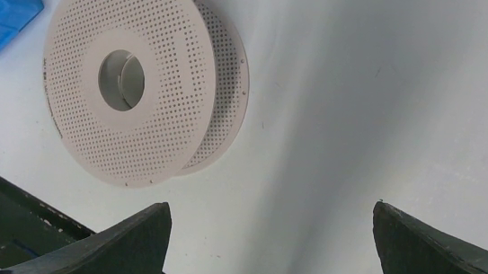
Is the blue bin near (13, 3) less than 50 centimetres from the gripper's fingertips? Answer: yes
